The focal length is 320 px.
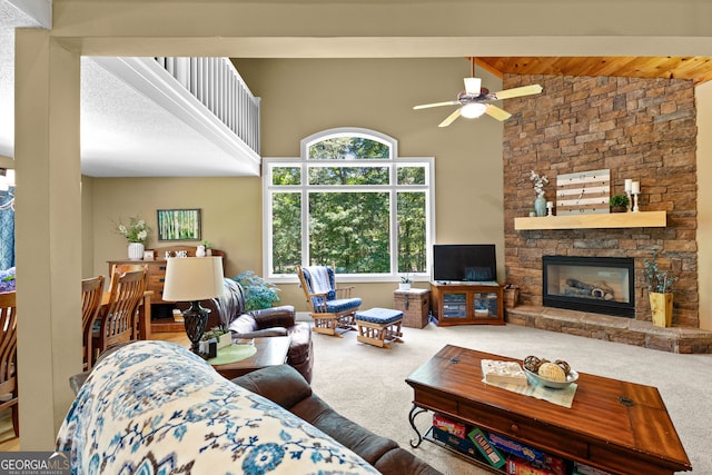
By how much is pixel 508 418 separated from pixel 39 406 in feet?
7.29

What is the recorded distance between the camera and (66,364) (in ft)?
4.86

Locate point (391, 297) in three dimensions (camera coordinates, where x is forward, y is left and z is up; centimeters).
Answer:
(534, -58, -99)

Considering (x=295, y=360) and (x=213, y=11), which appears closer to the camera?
(x=213, y=11)

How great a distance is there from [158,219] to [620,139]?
6.69 m

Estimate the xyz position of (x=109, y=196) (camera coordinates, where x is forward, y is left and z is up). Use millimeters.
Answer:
(5012, 3813, 637)

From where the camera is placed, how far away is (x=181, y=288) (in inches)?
73.8

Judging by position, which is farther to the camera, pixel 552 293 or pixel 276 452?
pixel 552 293

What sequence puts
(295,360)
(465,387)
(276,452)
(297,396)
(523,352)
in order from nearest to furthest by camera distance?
(276,452)
(297,396)
(465,387)
(295,360)
(523,352)

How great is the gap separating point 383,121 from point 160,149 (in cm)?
333

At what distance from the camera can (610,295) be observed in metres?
4.41

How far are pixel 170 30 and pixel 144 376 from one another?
59.5 inches

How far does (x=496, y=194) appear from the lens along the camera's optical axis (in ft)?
17.3

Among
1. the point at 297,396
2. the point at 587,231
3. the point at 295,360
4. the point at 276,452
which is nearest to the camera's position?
the point at 276,452

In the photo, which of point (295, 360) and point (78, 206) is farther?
point (295, 360)

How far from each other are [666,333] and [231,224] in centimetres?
585

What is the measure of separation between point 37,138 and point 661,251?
19.1 feet

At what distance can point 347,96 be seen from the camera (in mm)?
5375

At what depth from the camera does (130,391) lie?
75 cm

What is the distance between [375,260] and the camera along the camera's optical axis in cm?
546

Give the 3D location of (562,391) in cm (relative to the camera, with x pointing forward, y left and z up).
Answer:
(185, -118, -88)

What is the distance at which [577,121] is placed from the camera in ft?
15.0

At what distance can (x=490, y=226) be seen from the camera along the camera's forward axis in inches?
209
